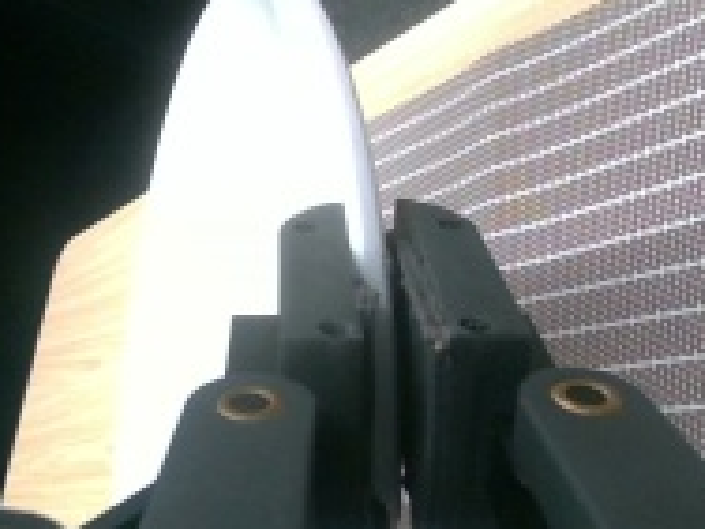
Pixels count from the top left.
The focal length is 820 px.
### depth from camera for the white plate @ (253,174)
7.4 in or so.

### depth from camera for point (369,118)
14.3 in or so.

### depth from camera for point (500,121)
11.7 in or so.

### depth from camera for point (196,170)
7.9 in or so.

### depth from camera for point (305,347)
3.1 in or so.

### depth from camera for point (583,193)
10.3 in or so.

